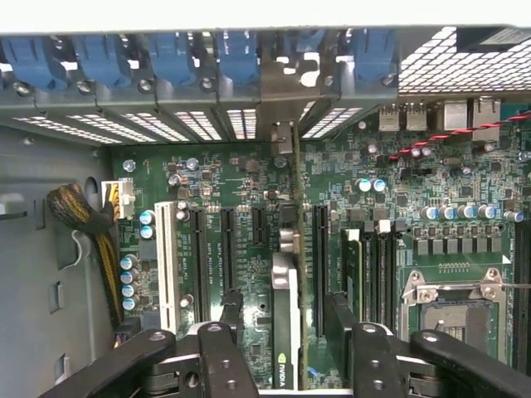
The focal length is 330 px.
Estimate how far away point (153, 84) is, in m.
0.11
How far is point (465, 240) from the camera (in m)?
0.22
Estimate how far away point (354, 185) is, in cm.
22.1
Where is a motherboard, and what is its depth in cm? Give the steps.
Location: (408, 234)
Opposite edges: (122, 268), (515, 239)
Span in the image = √((515 − 122)² + (268 − 239)²) = 394 px
Physical span ≈ 27.0 cm
Distance = focal length × physical span / span in the image = 330 × 27.0 / 394 = 22.6 cm
